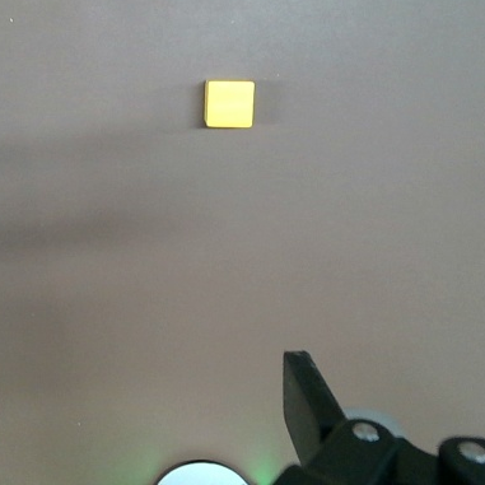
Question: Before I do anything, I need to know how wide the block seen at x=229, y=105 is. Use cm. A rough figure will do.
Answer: roughly 5 cm

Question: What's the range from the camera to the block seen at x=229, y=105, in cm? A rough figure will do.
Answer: I'd say 54 cm.

